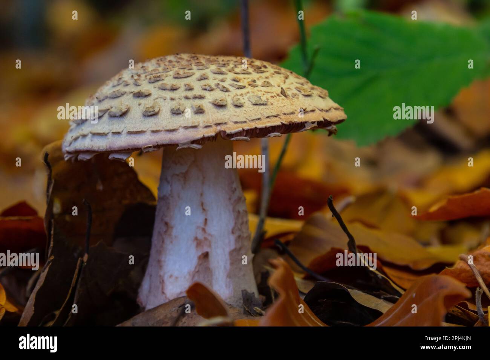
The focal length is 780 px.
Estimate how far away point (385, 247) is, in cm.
31.6
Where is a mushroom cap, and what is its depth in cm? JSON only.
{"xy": [198, 104], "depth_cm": 24.8}
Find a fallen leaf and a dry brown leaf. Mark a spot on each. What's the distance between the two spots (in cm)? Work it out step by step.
Fallen leaf: at (107, 228), depth ≈ 31.1 cm
Dry brown leaf: at (378, 242), depth ≈ 31.8 cm
Difference in the image plane ≈ 11.0 cm
Depth difference = 31.8 − 31.1 = 0.7 cm
Total distance = √(difference in the image plane² + depth difference²) = √(11.0² + 0.7²) = 11.0 cm
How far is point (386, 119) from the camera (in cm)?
35.9
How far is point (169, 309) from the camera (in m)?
0.27
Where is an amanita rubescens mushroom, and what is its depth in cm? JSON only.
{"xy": [198, 156], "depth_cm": 28.3}
